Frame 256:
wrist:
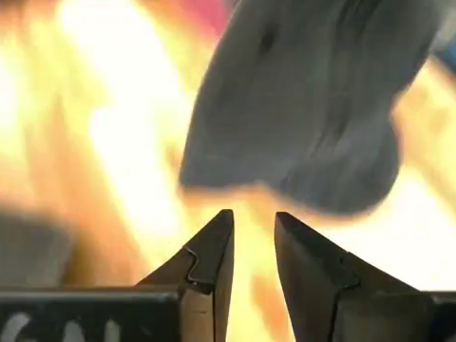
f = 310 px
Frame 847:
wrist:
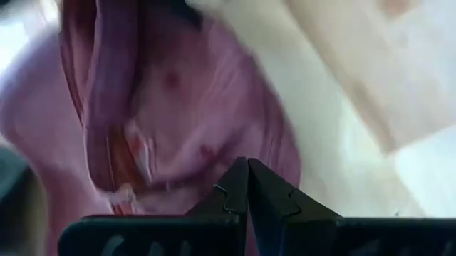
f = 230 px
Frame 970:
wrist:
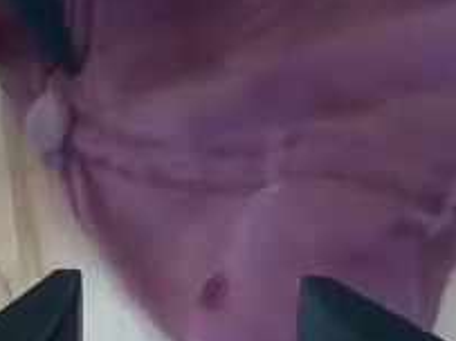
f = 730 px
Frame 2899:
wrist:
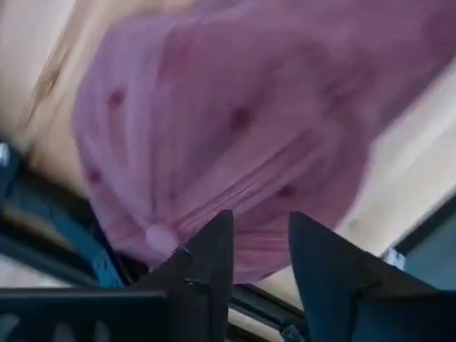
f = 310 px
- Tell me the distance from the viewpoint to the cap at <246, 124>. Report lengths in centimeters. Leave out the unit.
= 14.1
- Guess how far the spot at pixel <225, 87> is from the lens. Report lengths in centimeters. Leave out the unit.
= 13.6
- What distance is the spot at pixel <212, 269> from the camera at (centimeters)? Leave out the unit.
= 6.5
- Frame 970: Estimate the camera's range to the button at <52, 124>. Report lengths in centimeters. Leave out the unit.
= 19.6
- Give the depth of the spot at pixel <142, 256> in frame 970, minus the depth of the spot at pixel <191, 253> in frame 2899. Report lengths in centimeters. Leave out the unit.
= 11.0
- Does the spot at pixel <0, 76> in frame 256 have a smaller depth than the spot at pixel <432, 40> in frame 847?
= no
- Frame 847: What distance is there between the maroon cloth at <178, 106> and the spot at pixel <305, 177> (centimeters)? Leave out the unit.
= 10.3
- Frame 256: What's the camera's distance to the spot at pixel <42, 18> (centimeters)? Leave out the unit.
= 30.8
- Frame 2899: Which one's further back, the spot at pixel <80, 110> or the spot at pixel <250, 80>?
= spot at pixel <80, 110>
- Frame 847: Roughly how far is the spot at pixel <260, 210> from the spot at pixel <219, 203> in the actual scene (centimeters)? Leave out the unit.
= 1.9
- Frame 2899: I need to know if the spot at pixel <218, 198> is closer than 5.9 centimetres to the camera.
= no
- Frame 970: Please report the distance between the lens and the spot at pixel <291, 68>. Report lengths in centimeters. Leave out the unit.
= 17.9
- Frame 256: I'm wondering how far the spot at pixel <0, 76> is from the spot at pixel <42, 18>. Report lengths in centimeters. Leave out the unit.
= 7.7
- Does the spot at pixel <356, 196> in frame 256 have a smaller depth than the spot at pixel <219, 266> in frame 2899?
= no
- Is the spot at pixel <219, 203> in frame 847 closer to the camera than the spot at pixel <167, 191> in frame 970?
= yes
